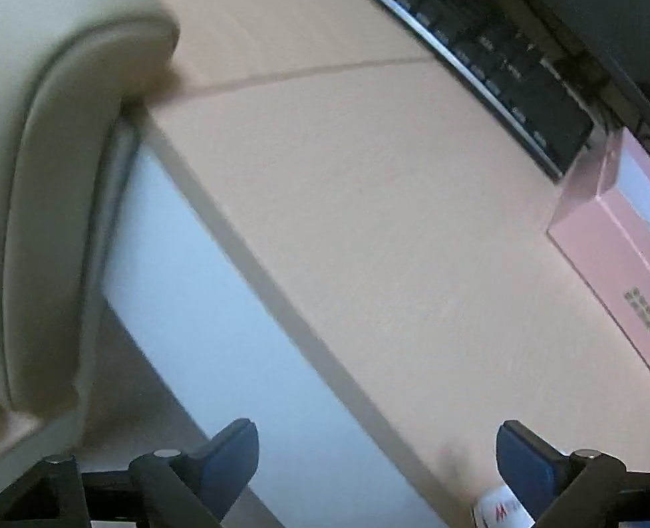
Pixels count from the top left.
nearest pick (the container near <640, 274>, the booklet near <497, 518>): booklet
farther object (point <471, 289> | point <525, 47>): point <525, 47>
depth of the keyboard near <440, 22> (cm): 37.0
